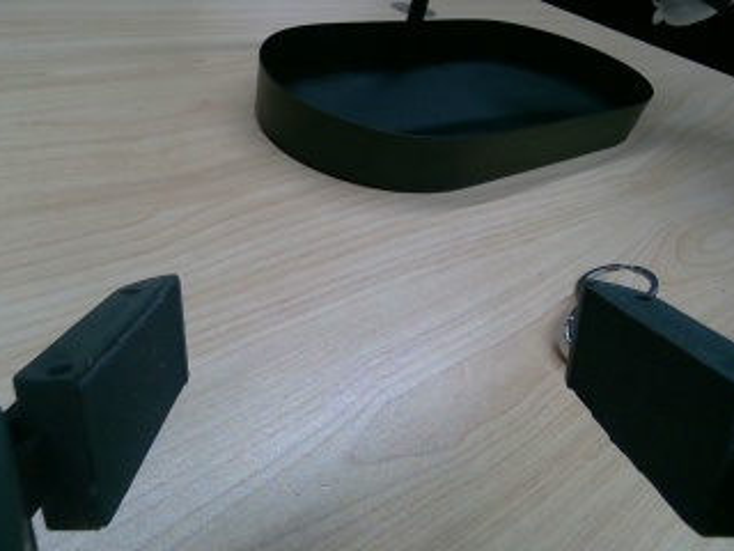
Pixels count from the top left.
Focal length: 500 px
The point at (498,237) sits 241 millimeters from the camera.
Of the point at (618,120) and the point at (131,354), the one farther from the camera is the point at (618,120).
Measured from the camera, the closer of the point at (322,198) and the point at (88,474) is the point at (88,474).
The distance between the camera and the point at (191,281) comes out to 180 millimeters.
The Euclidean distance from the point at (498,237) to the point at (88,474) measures 208 millimeters.
